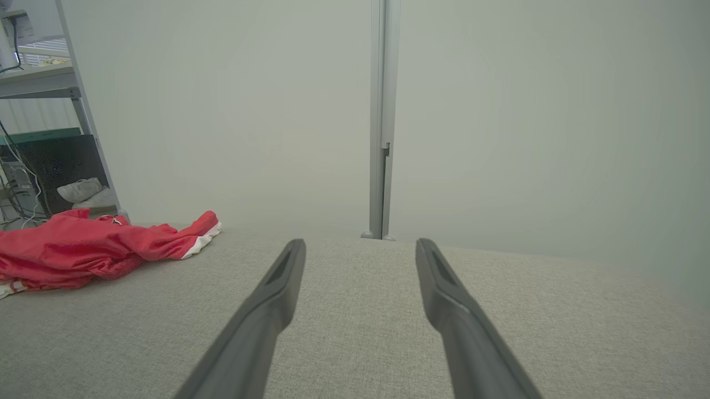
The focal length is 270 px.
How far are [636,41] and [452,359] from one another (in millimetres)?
791

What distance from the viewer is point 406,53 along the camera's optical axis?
0.622 meters

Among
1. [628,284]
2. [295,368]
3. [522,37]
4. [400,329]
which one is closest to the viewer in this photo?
[295,368]

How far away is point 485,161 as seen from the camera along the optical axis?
2.174ft

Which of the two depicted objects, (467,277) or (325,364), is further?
(467,277)

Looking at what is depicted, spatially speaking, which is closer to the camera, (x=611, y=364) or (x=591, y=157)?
(x=611, y=364)

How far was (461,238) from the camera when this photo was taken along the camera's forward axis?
2.462 feet

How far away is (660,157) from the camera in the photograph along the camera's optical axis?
1.841 ft

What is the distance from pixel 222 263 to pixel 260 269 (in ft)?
0.214

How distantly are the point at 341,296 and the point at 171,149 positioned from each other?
0.869 meters

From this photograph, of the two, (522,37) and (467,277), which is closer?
(467,277)

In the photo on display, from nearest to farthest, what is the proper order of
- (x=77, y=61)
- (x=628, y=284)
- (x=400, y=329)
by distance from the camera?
(x=400, y=329)
(x=628, y=284)
(x=77, y=61)

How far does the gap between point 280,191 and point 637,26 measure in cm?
90.7

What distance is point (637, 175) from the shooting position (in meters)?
0.588

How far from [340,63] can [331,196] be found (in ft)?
1.146

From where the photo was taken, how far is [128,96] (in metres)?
0.843

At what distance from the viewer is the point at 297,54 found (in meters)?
0.691

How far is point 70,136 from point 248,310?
235.9 centimetres

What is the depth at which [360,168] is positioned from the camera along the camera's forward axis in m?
0.763

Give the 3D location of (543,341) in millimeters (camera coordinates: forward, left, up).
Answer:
(262, -184, -116)

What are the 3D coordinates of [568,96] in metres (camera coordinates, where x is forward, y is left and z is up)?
(0.571, -0.459, 0.269)

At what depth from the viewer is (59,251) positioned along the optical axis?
31.6 cm

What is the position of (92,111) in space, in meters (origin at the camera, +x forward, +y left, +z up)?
(0.893, 0.890, 0.377)
